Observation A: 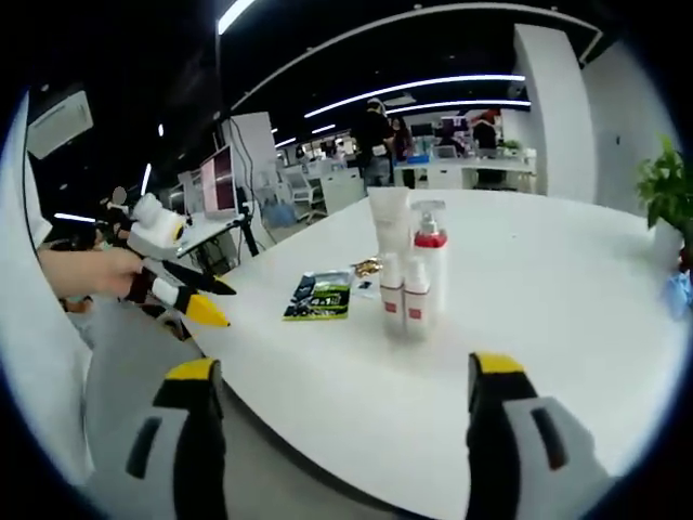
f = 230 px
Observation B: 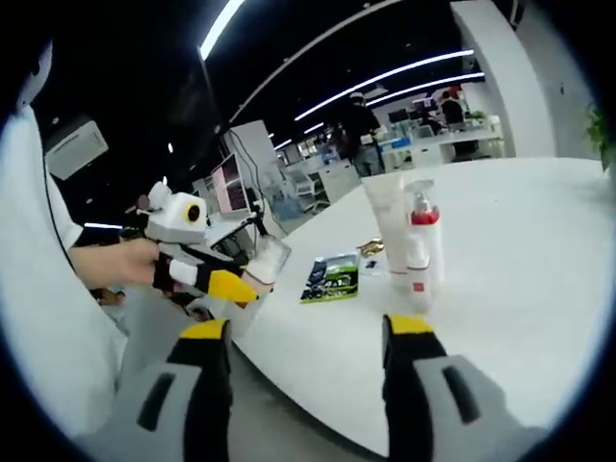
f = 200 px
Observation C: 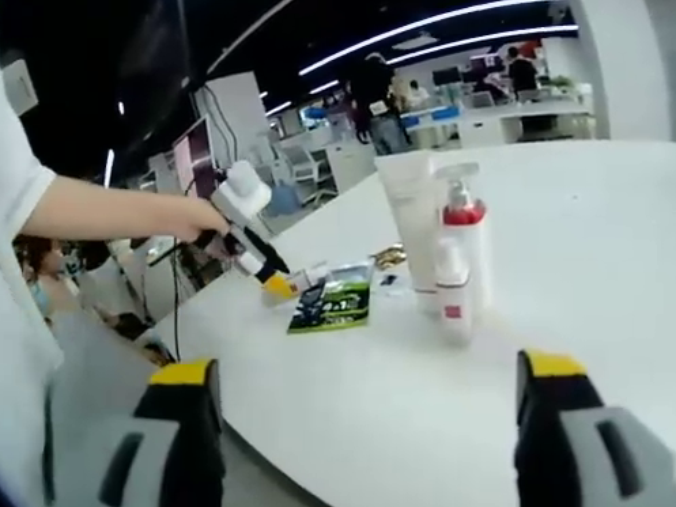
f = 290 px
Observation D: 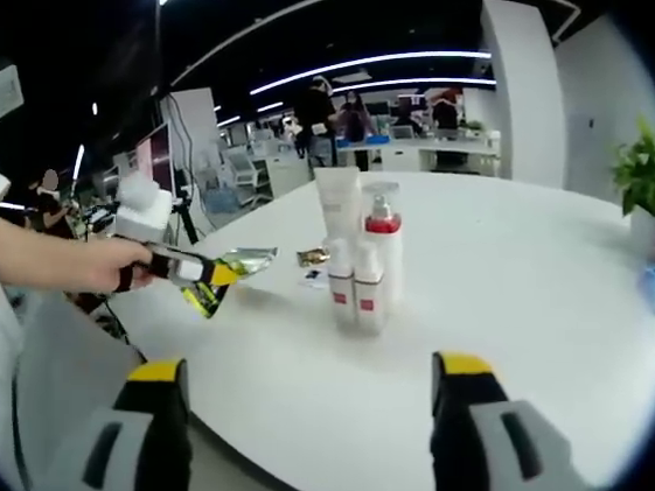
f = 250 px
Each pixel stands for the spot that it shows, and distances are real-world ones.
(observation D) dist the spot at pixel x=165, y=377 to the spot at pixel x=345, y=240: 8.3 in
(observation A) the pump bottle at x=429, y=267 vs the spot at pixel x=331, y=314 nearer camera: the pump bottle at x=429, y=267
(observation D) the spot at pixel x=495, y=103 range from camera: 144.3 in
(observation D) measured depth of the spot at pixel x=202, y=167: 155.0 in
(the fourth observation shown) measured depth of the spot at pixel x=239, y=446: 6.3 in
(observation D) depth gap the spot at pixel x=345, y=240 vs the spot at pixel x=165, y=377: 7.3 in
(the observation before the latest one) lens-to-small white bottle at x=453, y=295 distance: 9.0 in
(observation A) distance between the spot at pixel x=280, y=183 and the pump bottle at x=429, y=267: 150.9 in
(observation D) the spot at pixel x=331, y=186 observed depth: 10.9 in
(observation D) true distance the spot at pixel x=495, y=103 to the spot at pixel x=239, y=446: 239.2 in
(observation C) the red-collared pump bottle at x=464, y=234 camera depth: 9.2 in
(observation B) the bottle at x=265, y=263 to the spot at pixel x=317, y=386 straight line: 6.7 in
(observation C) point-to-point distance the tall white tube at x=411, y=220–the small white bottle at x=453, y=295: 3.4 in
